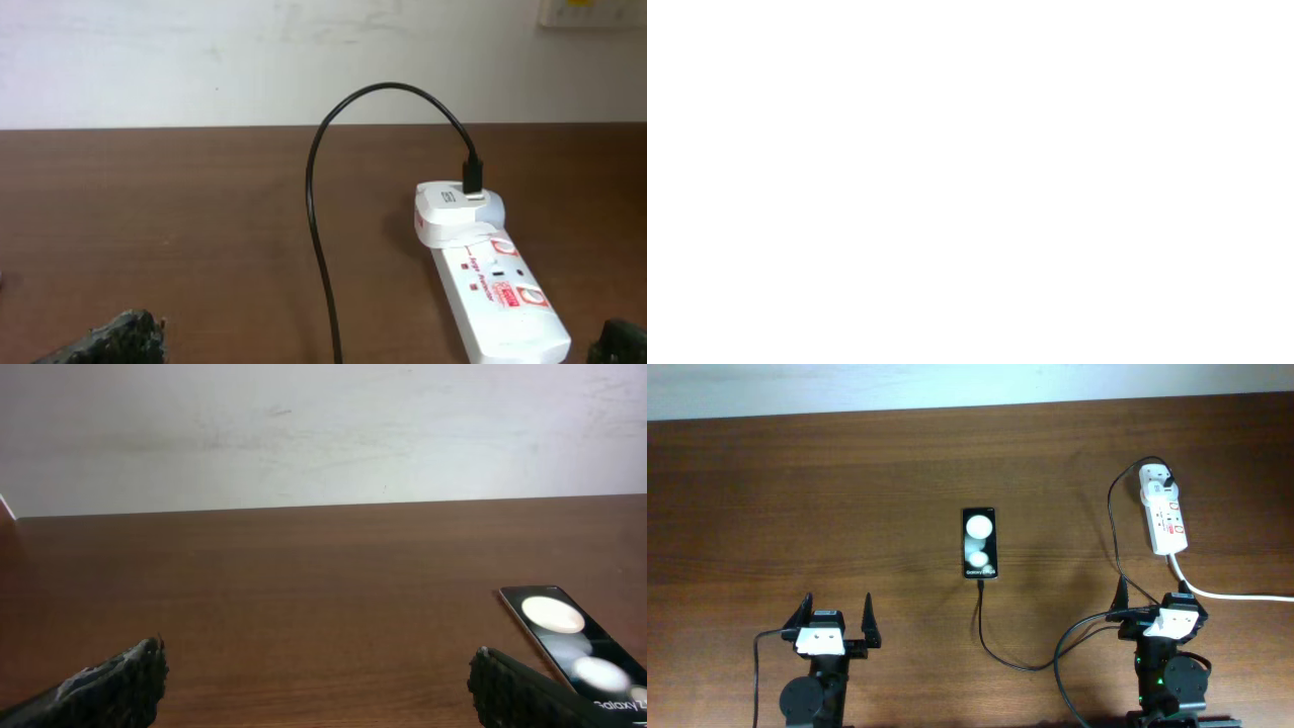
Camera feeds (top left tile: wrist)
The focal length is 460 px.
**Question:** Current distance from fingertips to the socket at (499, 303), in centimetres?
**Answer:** 23.6 cm

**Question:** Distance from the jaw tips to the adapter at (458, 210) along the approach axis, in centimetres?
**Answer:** 23.5 cm

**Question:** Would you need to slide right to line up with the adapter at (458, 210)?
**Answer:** yes

